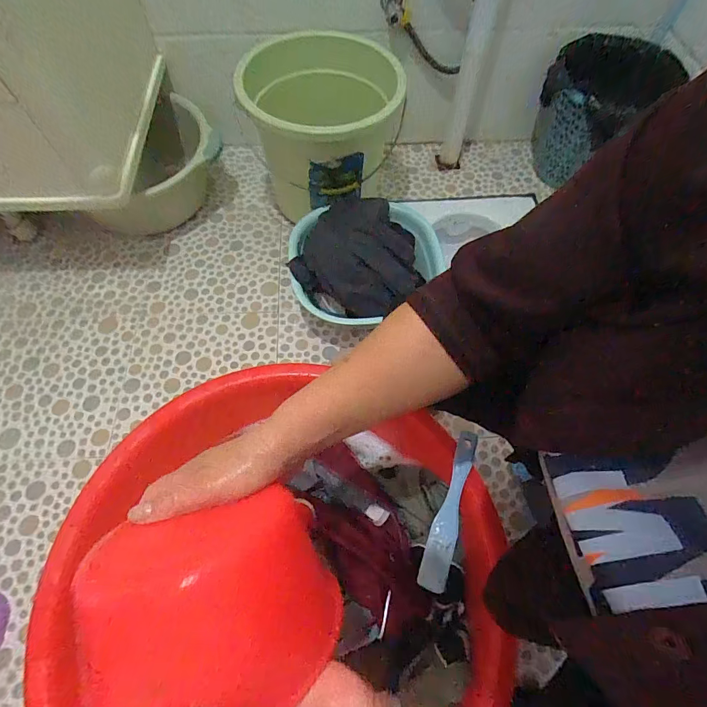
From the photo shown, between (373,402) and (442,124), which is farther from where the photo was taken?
(442,124)

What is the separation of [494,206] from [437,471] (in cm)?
74.8

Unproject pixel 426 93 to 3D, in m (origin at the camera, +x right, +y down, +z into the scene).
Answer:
(0.173, -0.618, 0.920)

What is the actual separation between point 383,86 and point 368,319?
0.572 meters

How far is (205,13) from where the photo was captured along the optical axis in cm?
85.0

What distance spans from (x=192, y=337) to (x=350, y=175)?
1.533 ft

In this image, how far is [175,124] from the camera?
940 millimetres

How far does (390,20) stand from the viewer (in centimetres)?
81.2

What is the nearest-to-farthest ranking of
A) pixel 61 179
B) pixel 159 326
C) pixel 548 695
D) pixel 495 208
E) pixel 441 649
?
1. pixel 548 695
2. pixel 441 649
3. pixel 61 179
4. pixel 159 326
5. pixel 495 208

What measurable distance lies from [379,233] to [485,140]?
0.568 meters

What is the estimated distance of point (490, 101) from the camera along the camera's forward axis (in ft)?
3.456

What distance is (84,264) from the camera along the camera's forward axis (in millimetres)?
880

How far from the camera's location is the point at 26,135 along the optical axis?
57.7cm

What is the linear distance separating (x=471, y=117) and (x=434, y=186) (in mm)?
202

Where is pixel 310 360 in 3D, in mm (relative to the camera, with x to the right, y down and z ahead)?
(-87, 14, 796)

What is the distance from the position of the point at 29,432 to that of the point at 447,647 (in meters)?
0.775

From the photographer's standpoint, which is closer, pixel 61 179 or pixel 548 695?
pixel 548 695

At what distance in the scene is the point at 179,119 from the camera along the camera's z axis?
928 mm

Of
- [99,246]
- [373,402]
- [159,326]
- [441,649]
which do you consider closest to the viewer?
[373,402]

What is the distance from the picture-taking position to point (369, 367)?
0.298 m

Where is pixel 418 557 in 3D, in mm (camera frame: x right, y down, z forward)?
(87, 272, 515)

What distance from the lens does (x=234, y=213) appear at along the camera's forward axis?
96.7cm

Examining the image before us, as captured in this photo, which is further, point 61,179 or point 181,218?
point 181,218
